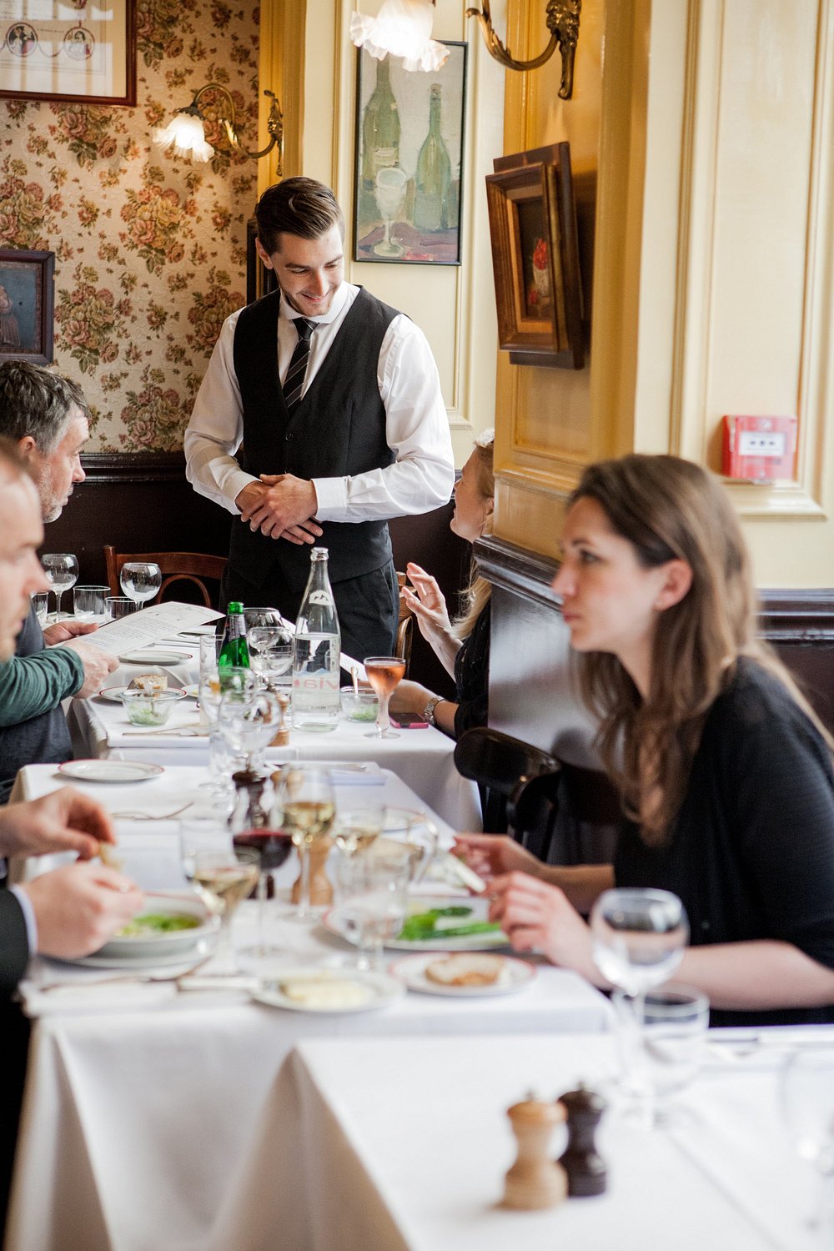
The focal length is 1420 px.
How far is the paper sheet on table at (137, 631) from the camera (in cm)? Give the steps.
Edges: (72, 643), (221, 613)
Actual size ≈ 34.5 cm
Size in pixels = √((221 − 72)² + (643 − 613)²) = 152 px
Depth = focal length × actual size / size in pixels = 1420 × 34.5 / 152 = 322.3 cm
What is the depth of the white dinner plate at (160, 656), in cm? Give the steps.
Edges: (121, 654), (190, 659)
Actual size ≈ 16.6 cm
Size in pixels = √((190 − 121)² + (659 − 654)²) = 69 px
Depth = focal length × actual size / size in pixels = 1420 × 16.6 / 69 = 341.6 cm
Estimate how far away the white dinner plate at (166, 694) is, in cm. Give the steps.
Edges: (97, 695), (185, 696)
Actual size ≈ 18.2 cm
Size in pixels = √((185 − 97)² + (696 − 695)²) = 88 px
Depth = focal length × actual size / size in pixels = 1420 × 18.2 / 88 = 293.7 cm
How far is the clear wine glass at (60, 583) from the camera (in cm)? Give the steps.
Edges: (44, 554), (60, 619)
Actual size ≈ 19.8 cm
Size in pixels = √((60 − 44)² + (619 − 554)²) = 67 px
Depth = focal length × actual size / size in pixels = 1420 × 19.8 / 67 = 419.6 cm
